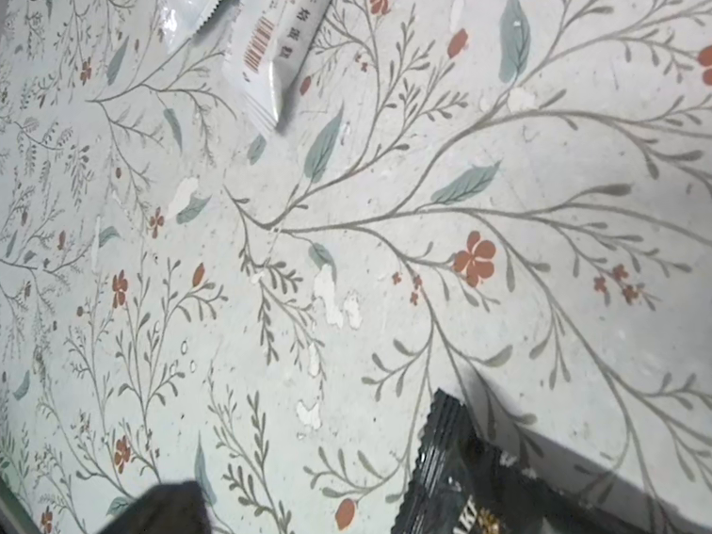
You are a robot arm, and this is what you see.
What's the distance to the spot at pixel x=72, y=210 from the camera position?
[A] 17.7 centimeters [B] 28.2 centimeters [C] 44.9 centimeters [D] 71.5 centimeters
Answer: [C]
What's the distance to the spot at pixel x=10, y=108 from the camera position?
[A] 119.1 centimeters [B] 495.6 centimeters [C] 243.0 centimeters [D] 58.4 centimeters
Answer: [D]
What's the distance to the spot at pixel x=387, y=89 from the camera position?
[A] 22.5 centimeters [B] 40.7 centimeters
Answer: [A]
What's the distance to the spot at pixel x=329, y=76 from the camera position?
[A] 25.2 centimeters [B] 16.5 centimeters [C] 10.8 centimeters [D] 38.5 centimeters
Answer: [A]
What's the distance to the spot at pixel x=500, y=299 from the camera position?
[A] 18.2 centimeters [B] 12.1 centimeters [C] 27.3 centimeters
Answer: [A]
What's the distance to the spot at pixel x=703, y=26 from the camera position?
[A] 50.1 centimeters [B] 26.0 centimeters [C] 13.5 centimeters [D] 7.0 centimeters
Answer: [C]
